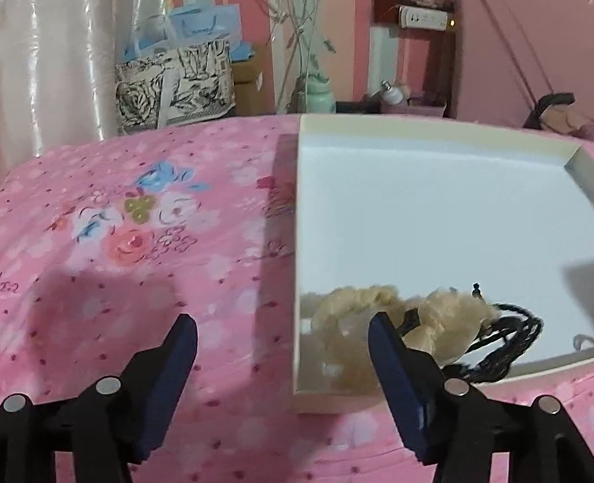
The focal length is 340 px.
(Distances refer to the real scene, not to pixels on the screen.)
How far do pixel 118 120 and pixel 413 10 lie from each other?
76.2 centimetres

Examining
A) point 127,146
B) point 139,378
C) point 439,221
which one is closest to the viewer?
point 139,378

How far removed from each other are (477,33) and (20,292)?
1.028m

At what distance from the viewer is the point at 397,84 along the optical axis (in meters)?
0.889

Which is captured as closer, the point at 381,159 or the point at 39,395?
the point at 39,395

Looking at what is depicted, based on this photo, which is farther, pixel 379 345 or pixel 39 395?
pixel 39 395

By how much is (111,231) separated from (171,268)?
0.173 feet

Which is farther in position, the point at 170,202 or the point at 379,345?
the point at 170,202

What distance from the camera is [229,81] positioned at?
22.18 inches

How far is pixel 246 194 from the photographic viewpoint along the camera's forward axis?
24.7cm

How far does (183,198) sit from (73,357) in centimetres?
13.9

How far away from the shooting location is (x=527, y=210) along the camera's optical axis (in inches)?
9.36

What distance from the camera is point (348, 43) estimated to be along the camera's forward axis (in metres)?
0.796

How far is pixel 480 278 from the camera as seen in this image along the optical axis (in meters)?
0.193

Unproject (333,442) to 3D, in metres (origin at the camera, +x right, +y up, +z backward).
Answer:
(0.017, -0.088, -0.131)

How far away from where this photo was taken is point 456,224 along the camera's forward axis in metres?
0.226

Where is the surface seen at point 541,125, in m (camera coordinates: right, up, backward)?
(0.746, 0.344, -0.793)

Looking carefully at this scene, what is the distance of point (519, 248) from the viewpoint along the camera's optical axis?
0.209 metres

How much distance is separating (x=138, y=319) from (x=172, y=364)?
0.329 feet

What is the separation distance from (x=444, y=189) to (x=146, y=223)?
0.227 m

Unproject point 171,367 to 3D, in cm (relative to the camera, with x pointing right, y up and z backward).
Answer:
(-3.4, -3.5, -8.5)

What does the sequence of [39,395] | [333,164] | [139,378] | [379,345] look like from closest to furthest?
1. [139,378]
2. [379,345]
3. [39,395]
4. [333,164]

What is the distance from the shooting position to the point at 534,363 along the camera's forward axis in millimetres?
149
